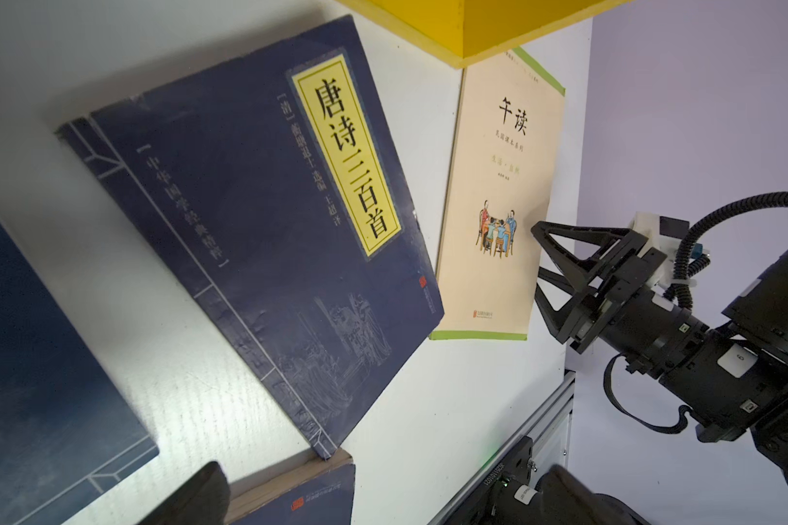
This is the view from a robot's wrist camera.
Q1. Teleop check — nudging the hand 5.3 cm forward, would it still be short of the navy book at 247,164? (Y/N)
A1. Y

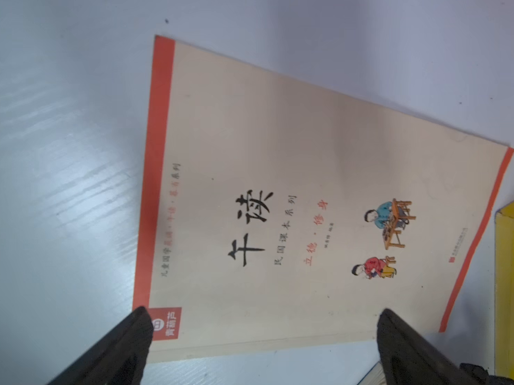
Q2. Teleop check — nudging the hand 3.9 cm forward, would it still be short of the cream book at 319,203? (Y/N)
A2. Y

